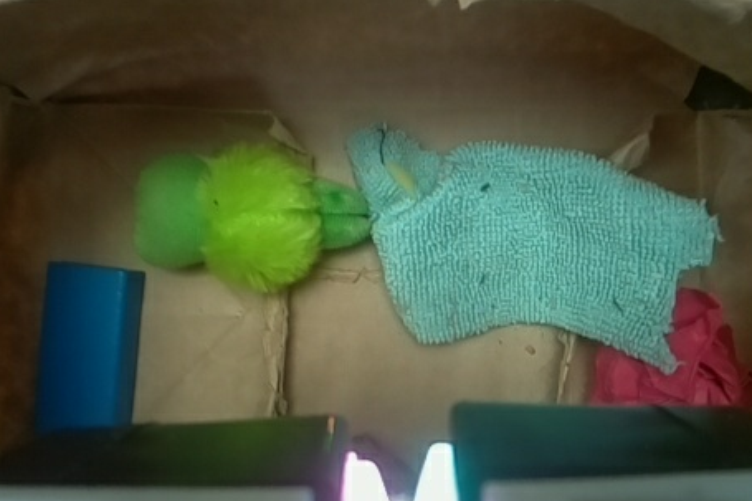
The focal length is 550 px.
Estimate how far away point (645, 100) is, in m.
0.200
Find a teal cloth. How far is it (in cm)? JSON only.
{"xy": [509, 233], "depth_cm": 19.4}
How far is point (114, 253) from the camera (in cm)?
20.8
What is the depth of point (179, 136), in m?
0.207
